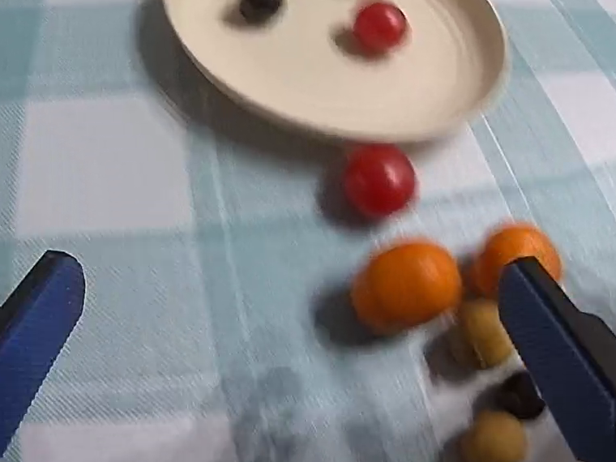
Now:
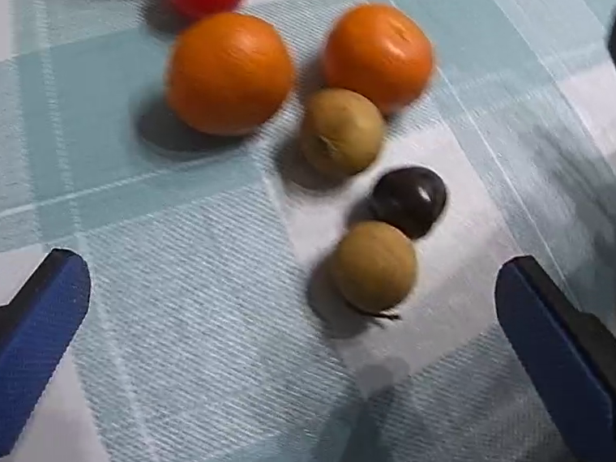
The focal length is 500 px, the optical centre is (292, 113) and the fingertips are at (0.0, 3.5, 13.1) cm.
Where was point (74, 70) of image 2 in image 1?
[252, 252]
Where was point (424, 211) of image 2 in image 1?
[536, 405]
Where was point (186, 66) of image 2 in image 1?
[377, 285]
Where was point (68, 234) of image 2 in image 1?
[252, 408]
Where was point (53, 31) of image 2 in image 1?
[229, 204]
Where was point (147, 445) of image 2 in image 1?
out of view
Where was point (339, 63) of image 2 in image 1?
[489, 279]
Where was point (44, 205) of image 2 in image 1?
[229, 379]
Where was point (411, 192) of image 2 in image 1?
[531, 393]
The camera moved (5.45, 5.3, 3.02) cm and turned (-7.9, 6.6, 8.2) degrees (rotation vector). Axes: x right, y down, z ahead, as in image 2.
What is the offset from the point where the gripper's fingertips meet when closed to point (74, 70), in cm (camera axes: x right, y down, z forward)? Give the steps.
Same point in image 1: (252, 252)
Lens distortion: too large to triangulate
Depth by eye ~ 19.2 cm
Right of the camera ~ -9.0 cm
Down from the camera ~ -1.7 cm
From the fingertips = (right, down, depth) - fingertips = (-9.0, -1.7, 19.2) - (0.0, 3.5, 13.1) = (-9.0, -5.2, 6.1) cm
Would closing now pinch that exact spot? no
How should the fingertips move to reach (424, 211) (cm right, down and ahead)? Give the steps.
Same point in image 1: (536, 405)
Lens distortion: too large to triangulate
Depth by eye ~ 15.9 cm
Right of the camera ~ 4.4 cm
Down from the camera ~ 3.3 cm
From the fingertips = (right, down, depth) - fingertips = (4.4, 3.3, 15.9) - (0.0, 3.5, 13.1) = (4.4, -0.2, 2.8) cm
Would closing now pinch that exact spot? no
